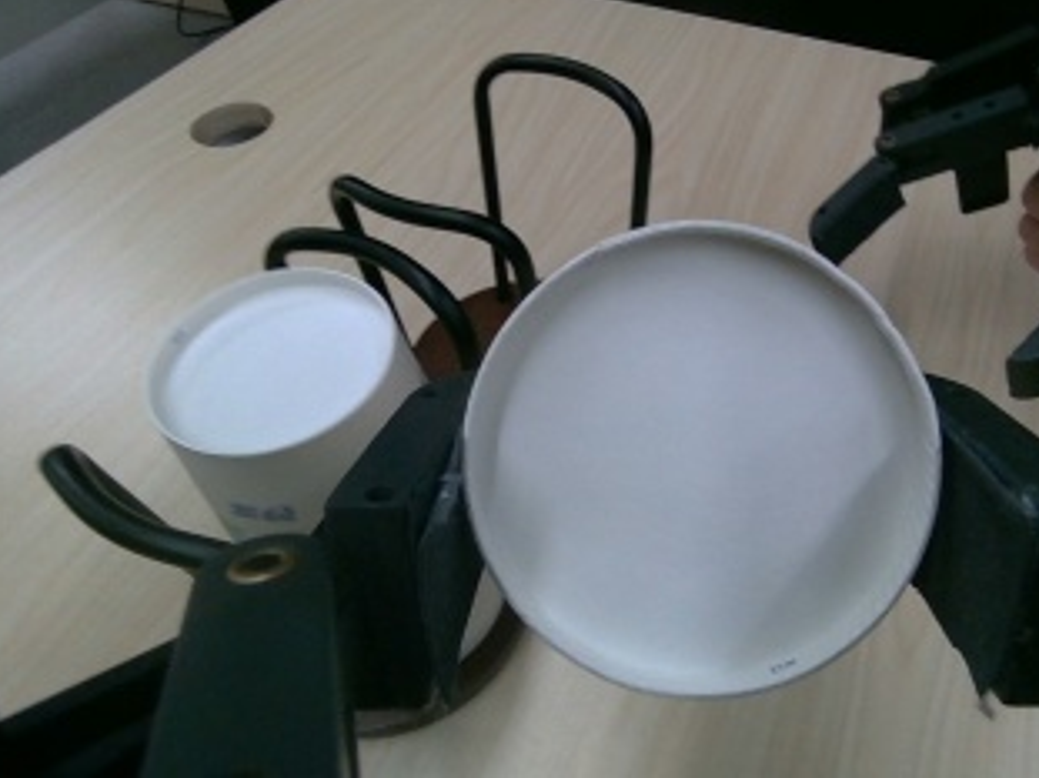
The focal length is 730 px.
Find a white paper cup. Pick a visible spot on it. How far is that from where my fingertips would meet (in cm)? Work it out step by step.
Where the fingertips would meet: pixel (680, 425), depth ≈ 11.4 cm
White paper cup: pixel (285, 372), depth ≈ 15.6 cm
Forward = object depth - fingertip depth = 15.6 - 11.4 = 4.2 cm
Right of the fingertips ≈ -8.1 cm
Down from the fingertips ≈ -0.9 cm
Straight-line distance = √(forward² + right² + down²) = √(4.2² + (-8.1)² + (-0.9)²) = 9.2 cm
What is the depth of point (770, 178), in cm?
41.4
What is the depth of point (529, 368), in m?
0.084
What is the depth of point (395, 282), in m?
0.360
